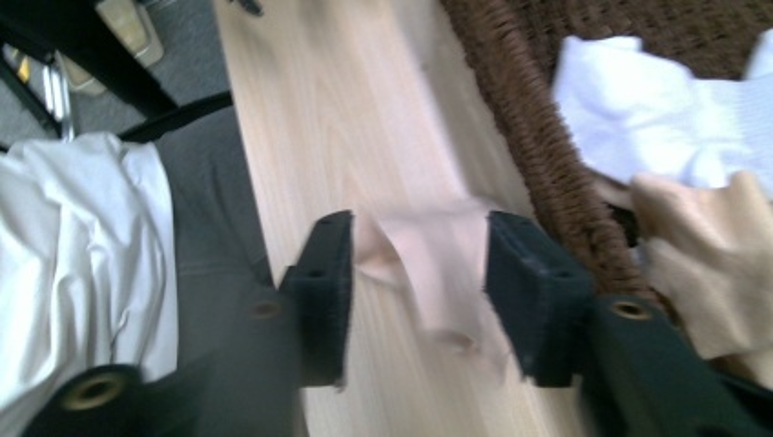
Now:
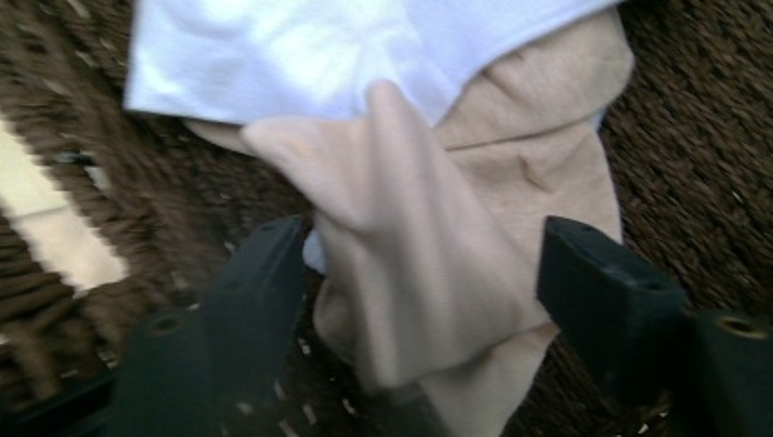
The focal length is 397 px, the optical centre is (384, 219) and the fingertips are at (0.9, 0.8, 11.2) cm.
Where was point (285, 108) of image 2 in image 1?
[631, 169]
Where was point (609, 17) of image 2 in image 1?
out of view
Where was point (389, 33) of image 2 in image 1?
[725, 146]
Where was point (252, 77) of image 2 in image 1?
[614, 145]
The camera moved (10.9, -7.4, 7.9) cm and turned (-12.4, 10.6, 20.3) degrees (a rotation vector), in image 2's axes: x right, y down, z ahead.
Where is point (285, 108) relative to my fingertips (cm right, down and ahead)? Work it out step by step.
In image 1: (631, 169)
Lens distortion: small
With the camera's turn undone = (631, 169) rotated by (12.4, -10.6, -20.3) degrees = (507, 17)
Shift in x = 507 − 285 = 222 px
Pixels from centre = 507 − 384 = 123 px
Depth = (focal length × move right − pixels from centre × move ahead) ÷ shift = (397 × 10.9 − 123 × 7.9) ÷ 222 = (4327.3 − 971.7) ÷ 222 = 3355.6 ÷ 222 = 15.1 cm
Right of the camera = (x − centre x) × depth ÷ focal length = (285 − 384) × 15.1 ÷ 397 = -3.8 cm
Down from the camera = (y − centre y) × depth ÷ focal length = (108 − 219) × 15.1 ÷ 397 = -4.2 cm
Offset = (right, down, depth) − fingertips = (-3.8, -4.2, 15.1) − (0.9, 0.8, 11.2) = (-4.7, -5.0, 3.9) cm
If I closed now, would that point be between the fingertips? no
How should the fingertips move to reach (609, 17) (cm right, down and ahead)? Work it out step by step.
In image 1: out of view, so can't triangulate
Depth by eye ≈ 12.8 cm
Right of the camera = (x − centre x) × depth ÷ focal length = (609 − 384) × 12.8 ÷ 397 = 7.3 cm
Down from the camera = (y − centre y) × depth ÷ focal length = (17 − 219) × 12.8 ÷ 397 = -6.5 cm
Offset = (right, down, depth) − fingertips = (7.3, -6.5, 12.8) − (0.9, 0.8, 11.2) = (6.4, -7.3, 1.6) cm
If I closed now, would that point be between the fingertips? no
